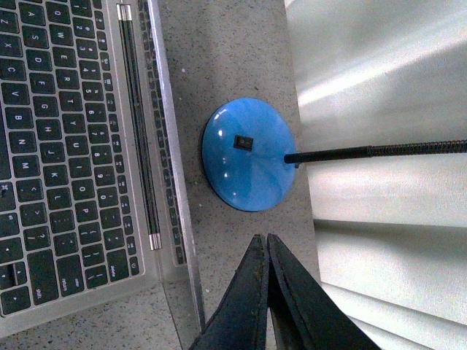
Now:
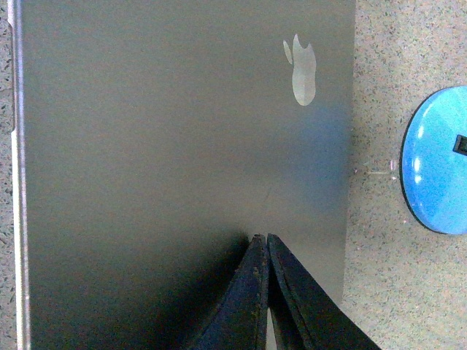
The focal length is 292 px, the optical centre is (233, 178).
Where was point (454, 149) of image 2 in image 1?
[234, 146]
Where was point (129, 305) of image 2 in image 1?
out of view
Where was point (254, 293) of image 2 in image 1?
on the gripper
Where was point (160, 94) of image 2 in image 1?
out of view
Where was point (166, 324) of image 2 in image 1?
out of view
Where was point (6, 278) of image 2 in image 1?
out of view
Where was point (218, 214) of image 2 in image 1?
out of view
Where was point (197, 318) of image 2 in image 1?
out of view
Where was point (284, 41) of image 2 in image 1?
out of view
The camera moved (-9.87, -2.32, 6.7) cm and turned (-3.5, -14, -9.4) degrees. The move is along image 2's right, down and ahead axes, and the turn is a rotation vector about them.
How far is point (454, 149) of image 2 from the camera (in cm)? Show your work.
Match in image 1: (234, 146)
Lens distortion: small
Corrected for the turn = (234, 146) rotated by (3.5, 14, 9.4) degrees = (314, 133)
Shift in x = 314 - 454 = -140 px
Pixels from centre = 314 - 233 = 81 px
Depth = (focal length · move right - pixels from centre · move ahead) / shift = (292 · (-9.87) - 81 · 6.7) / (-140) = (-2882.04 - 542.7) / (-140) = -3424.74 / (-140) = 24.5 cm
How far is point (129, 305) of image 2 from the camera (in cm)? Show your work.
Match in image 1: out of view, so can't triangulate
Depth by eye ≈ 6.9 cm
